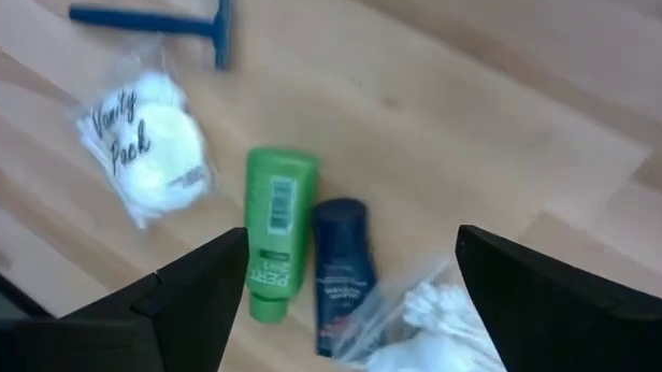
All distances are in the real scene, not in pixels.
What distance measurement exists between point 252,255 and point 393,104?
108 mm

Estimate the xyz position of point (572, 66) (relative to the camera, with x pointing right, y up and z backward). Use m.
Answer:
(0.104, 0.052, -0.150)

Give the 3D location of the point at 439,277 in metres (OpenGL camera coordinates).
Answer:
(0.058, -0.049, -0.187)

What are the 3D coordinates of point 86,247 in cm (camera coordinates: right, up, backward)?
(-18.7, -4.7, -26.3)

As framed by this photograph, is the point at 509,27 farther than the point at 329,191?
No

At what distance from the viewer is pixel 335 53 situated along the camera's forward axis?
0.178m

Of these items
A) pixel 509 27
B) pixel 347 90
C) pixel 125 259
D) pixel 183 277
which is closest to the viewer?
pixel 183 277

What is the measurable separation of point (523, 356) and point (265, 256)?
0.131m

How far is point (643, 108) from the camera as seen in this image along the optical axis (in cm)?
14.6

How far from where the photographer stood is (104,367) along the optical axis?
47mm

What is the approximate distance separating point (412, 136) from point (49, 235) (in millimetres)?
288

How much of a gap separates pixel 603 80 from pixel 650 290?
9.8 centimetres

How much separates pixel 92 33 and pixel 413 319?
0.260 meters

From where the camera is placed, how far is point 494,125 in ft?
0.538

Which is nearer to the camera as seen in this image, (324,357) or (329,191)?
(329,191)

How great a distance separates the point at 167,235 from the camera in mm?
236

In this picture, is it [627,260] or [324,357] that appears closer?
[627,260]

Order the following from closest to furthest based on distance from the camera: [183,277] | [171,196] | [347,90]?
[183,277]
[347,90]
[171,196]

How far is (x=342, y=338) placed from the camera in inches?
7.81

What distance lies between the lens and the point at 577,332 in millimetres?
68

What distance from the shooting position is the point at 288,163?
17.3 centimetres

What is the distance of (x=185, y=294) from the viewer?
0.222ft

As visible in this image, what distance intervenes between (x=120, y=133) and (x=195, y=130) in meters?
0.046
